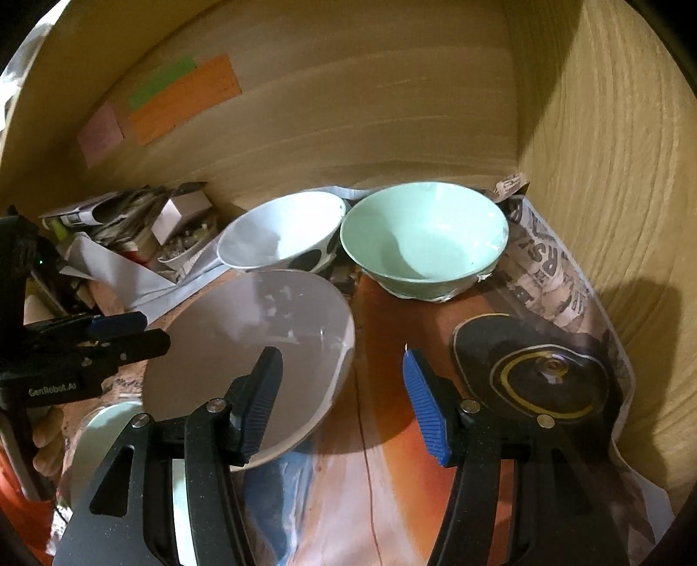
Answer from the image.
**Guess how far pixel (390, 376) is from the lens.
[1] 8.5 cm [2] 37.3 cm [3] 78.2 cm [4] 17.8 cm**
4

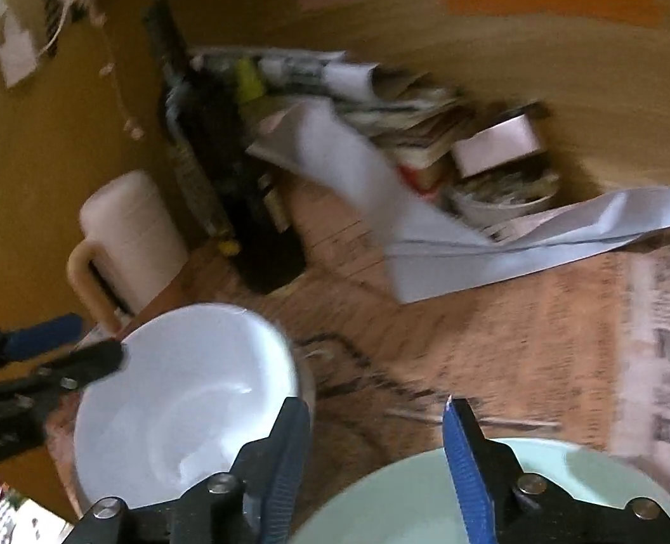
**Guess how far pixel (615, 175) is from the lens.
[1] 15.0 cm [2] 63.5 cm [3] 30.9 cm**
3

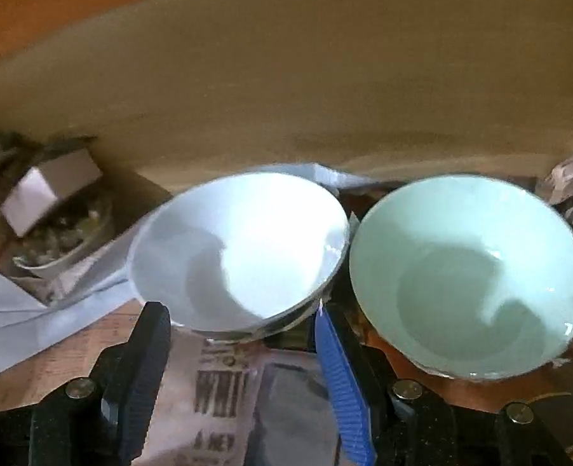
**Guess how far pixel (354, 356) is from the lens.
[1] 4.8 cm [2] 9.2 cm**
2

